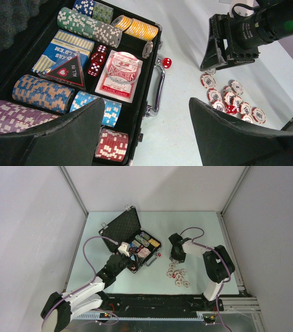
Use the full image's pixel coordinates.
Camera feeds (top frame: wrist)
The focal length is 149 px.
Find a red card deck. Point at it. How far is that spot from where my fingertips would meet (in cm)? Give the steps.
Where the fingertips would meet: pixel (145, 101), depth ≈ 14.9 cm
Red card deck: pixel (119, 74), depth ≈ 26.4 cm
Forward = object depth - fingertip depth = 26.4 - 14.9 = 11.5 cm
Right of the fingertips ≈ -4.8 cm
Down from the fingertips ≈ -3.3 cm
Total distance = sqrt(forward^2 + right^2 + down^2) = sqrt(11.5^2 + (-4.8)^2 + (-3.3)^2) = 12.9 cm
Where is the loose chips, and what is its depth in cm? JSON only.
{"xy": [226, 99], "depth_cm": 34.9}
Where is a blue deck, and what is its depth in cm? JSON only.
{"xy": [65, 46], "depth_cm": 25.4}
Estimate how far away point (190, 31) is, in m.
0.414
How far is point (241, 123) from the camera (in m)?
0.082
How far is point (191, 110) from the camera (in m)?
0.141
